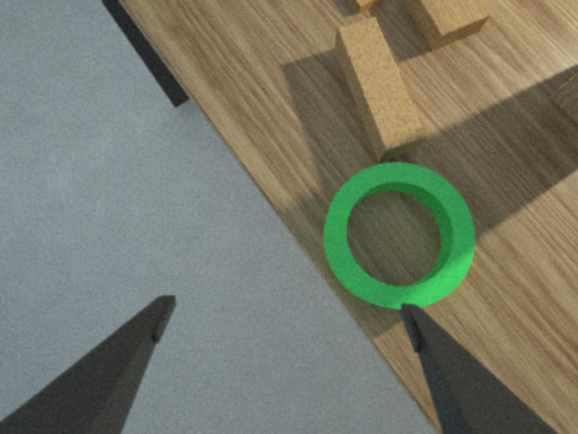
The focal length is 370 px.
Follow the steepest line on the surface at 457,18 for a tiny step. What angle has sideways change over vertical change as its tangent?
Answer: 90°.
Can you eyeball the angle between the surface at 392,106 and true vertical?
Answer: 90°.
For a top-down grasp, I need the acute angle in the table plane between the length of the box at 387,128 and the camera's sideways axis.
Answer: 72°.
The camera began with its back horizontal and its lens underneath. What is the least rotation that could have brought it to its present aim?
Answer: 12°.
